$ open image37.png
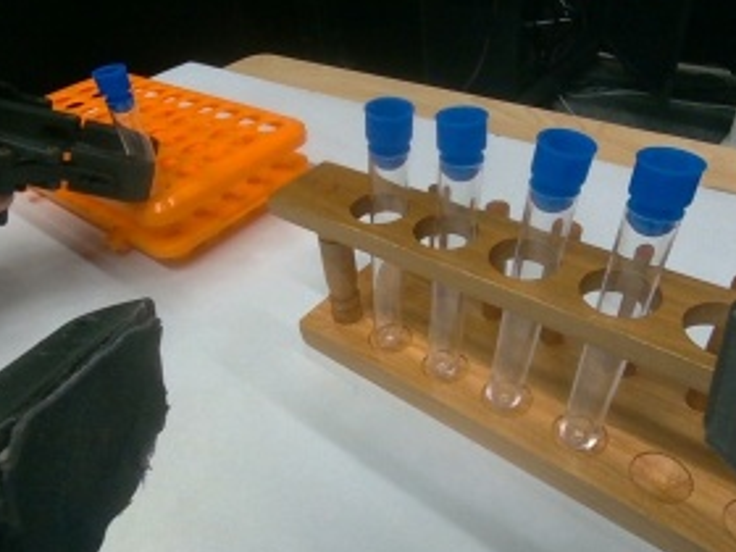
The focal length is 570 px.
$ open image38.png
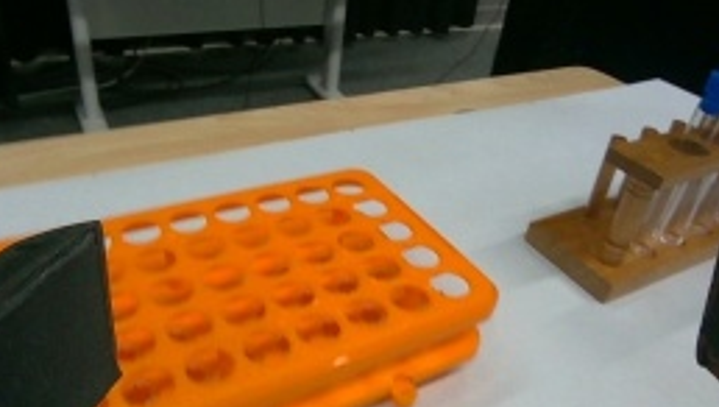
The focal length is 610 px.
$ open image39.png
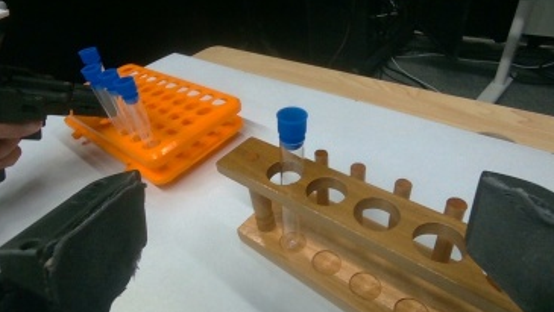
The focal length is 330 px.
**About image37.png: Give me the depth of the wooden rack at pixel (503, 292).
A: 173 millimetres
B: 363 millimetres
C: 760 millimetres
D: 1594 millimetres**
A

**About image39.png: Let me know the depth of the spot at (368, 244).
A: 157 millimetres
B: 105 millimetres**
A

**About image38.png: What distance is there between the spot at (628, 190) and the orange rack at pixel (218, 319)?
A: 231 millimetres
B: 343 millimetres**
A

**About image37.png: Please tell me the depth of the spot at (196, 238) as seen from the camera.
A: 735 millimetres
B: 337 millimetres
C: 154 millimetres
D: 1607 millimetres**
B

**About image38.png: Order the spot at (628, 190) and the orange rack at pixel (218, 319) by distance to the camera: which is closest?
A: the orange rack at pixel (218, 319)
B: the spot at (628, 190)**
A

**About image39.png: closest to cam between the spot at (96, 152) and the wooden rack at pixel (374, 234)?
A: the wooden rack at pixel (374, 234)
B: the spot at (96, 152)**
A

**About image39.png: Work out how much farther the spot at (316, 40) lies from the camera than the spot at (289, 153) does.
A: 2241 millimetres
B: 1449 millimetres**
B

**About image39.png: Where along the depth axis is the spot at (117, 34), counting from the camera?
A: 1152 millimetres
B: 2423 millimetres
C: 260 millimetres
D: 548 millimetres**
A

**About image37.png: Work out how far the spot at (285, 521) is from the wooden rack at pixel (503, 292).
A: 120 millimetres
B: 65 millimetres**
A

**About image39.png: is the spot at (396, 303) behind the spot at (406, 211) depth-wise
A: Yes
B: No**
A

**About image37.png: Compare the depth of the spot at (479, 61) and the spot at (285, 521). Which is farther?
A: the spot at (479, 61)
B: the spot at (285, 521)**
A

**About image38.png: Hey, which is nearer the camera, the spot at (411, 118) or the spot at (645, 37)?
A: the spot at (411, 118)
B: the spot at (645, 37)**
A

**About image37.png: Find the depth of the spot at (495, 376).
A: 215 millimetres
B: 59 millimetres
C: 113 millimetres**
A

